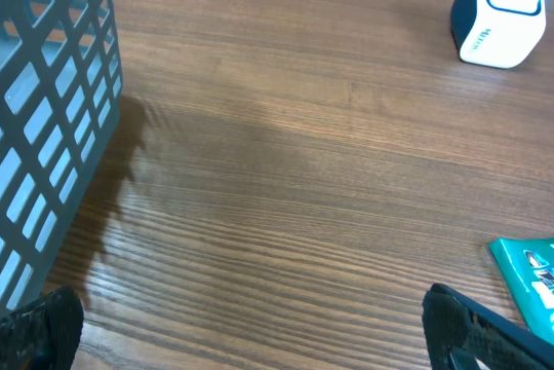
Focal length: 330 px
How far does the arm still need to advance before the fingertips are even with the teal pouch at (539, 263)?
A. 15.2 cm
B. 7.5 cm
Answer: A.
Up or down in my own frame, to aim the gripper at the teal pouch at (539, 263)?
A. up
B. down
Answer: B.
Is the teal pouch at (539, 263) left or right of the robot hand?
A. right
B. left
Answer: A.
